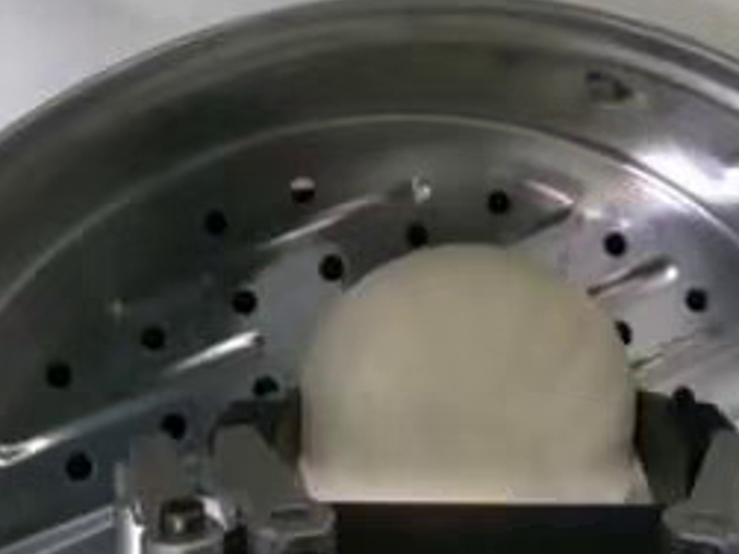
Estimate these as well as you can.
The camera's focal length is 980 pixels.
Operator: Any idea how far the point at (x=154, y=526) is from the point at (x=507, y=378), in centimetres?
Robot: Somewhere around 10.3 cm.
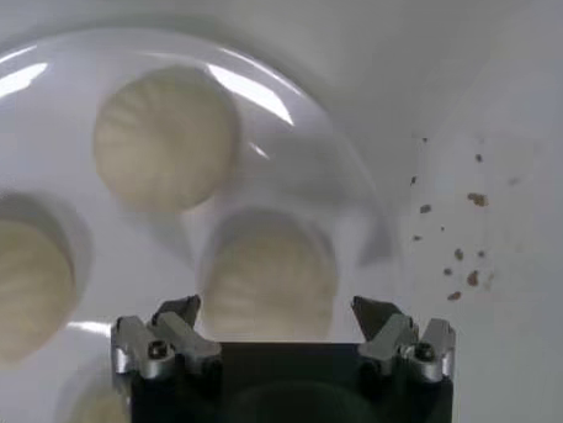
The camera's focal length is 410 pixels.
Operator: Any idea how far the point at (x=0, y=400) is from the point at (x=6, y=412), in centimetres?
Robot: Somewhere around 0.8 cm.
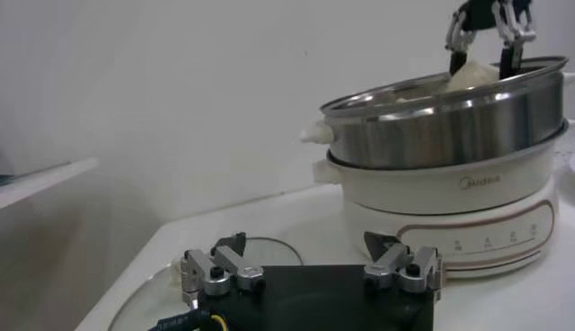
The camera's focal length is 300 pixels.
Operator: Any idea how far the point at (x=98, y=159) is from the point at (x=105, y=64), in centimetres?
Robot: Somewhere around 23.1 cm.
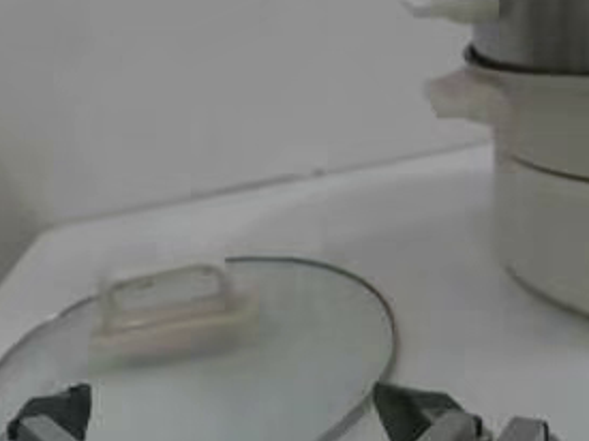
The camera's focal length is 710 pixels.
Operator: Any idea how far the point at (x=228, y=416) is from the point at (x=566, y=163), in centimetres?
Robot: Somewhere around 22.9 cm.
